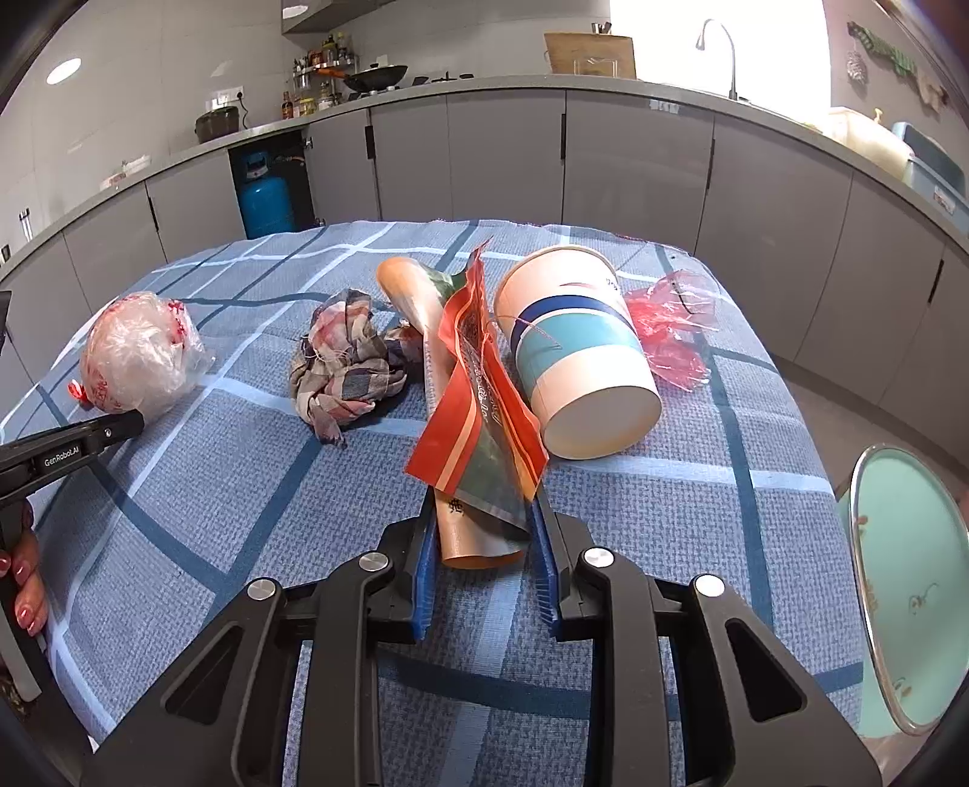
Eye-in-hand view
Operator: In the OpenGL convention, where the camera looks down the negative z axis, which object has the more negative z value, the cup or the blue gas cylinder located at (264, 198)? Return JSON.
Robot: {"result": "the blue gas cylinder"}
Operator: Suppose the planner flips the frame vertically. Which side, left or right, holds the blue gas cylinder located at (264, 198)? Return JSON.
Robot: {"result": "left"}
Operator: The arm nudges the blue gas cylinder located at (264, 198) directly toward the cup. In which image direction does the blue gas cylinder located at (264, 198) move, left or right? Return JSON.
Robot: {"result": "right"}
